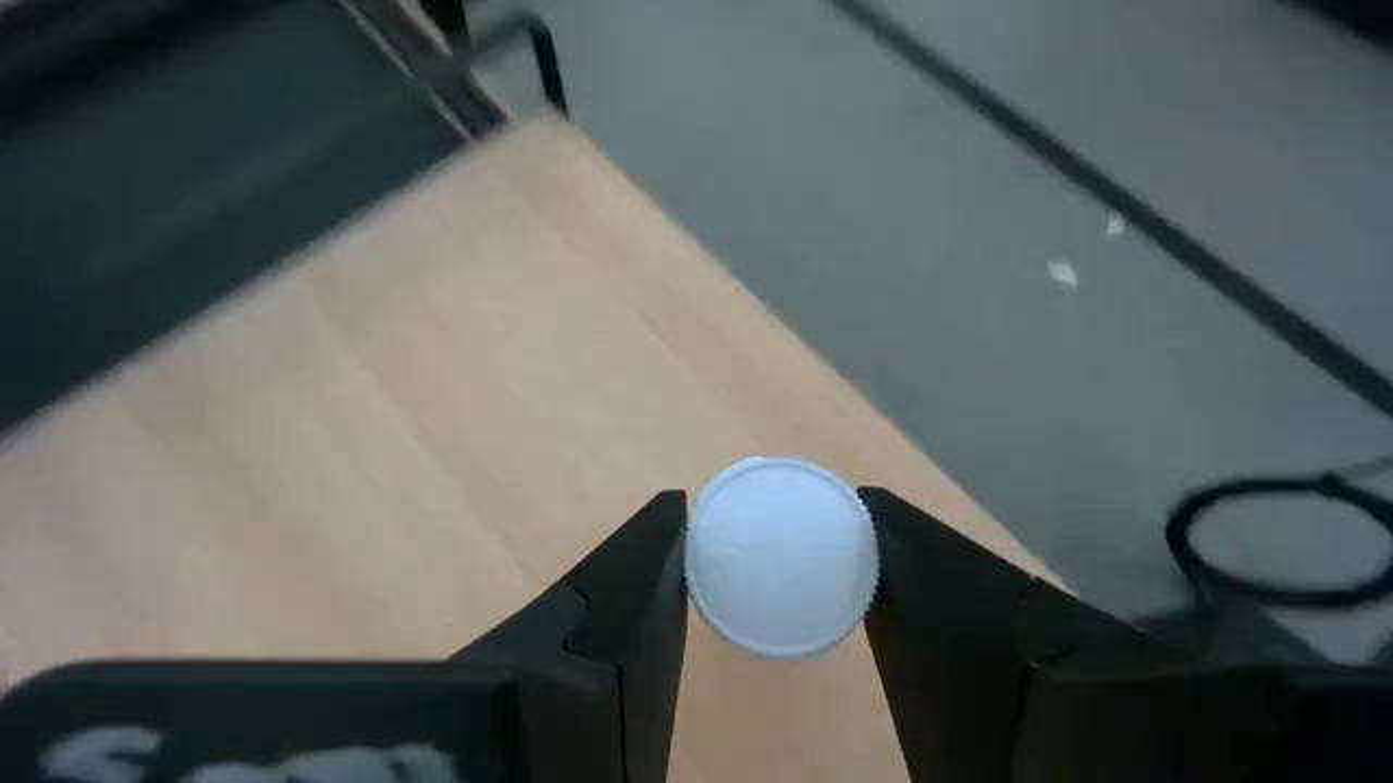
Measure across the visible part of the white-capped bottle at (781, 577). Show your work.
Real size ≈ 2.6 cm
Edge pixels: (781, 457), (781, 657)
Apparent size = 657 - 457 = 200 px
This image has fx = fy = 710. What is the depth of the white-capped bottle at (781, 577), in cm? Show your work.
Distance from the camera = focal length * real size / apparent size = 710 * 2.6 / 200 = 9.2 cm
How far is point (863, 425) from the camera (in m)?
0.179
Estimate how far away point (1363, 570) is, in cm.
108.9
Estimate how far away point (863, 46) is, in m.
1.654
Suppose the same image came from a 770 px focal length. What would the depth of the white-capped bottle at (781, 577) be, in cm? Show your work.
Distance from the camera = focal length * real size / apparent size = 770 * 2.6 / 200 = 10.0 cm
